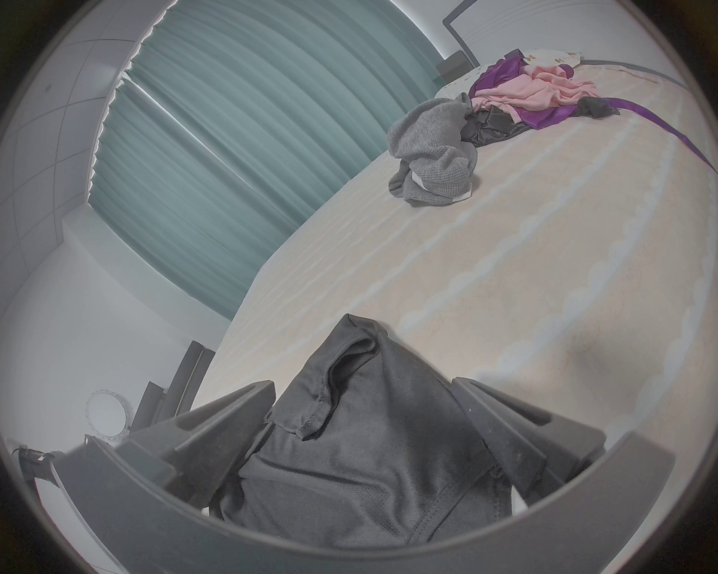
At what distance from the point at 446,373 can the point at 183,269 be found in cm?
256.1

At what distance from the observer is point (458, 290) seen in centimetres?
15.5

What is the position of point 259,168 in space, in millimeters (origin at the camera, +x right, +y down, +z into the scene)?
(-743, -892, 1222)

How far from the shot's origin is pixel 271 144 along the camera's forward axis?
111.8 centimetres

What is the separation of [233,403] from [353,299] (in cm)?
20.2

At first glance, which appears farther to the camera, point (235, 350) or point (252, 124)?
point (252, 124)

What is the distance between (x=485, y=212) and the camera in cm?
18.3

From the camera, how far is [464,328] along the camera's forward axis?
5.23 inches

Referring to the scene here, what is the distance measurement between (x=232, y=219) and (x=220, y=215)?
118 mm

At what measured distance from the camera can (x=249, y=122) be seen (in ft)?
3.260

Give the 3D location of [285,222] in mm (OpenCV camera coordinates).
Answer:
(-608, -540, 1524)

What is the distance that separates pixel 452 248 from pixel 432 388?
5.49 inches

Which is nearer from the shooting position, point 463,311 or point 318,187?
point 463,311

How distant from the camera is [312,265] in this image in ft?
1.536

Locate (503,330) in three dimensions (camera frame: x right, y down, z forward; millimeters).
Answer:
(98, 29, 111)

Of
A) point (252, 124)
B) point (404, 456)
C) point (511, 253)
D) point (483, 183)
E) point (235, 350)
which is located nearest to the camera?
point (404, 456)

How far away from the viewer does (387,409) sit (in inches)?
5.09

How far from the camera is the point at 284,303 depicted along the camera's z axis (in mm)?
447

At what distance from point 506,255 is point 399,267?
120 millimetres

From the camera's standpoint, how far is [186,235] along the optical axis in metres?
1.473

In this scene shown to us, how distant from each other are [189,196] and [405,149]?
1.930 metres

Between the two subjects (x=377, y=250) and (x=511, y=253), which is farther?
(x=377, y=250)

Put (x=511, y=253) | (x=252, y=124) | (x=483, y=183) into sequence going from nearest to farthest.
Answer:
(x=511, y=253) → (x=483, y=183) → (x=252, y=124)
